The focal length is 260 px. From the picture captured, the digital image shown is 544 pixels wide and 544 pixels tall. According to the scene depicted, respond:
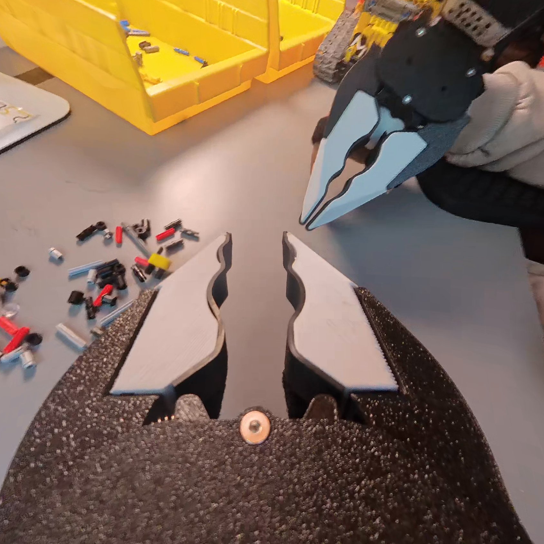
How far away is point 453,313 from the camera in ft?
0.753

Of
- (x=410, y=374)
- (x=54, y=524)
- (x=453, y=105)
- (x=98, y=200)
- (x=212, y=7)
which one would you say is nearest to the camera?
(x=54, y=524)

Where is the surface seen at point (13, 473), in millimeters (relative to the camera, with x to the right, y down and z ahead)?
(-130, 100, 128)

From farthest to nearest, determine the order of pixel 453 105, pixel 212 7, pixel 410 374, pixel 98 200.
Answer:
pixel 212 7 → pixel 98 200 → pixel 453 105 → pixel 410 374

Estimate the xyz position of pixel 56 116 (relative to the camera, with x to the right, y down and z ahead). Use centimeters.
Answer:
(-22.9, -16.5, 25.9)

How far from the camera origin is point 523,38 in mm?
2991

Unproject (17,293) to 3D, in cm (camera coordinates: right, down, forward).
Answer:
(-17.3, 1.5, 16.9)

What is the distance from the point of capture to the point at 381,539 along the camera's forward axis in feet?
0.135

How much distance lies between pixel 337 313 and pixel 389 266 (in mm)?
182

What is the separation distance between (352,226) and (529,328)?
0.174 m

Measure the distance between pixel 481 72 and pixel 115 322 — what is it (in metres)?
0.261

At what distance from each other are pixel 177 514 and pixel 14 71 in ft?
1.572

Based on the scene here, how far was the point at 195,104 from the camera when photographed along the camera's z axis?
0.280m

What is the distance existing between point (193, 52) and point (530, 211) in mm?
499

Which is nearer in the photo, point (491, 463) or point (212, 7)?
point (491, 463)

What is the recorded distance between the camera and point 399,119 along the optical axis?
201 mm

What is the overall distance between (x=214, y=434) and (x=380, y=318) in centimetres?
6.0

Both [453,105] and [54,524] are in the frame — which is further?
[453,105]

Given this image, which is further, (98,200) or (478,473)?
(98,200)

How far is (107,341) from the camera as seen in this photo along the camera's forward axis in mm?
73

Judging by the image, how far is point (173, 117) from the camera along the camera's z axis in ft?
0.930

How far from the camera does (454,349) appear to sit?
211 mm

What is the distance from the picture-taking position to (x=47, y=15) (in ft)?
0.736
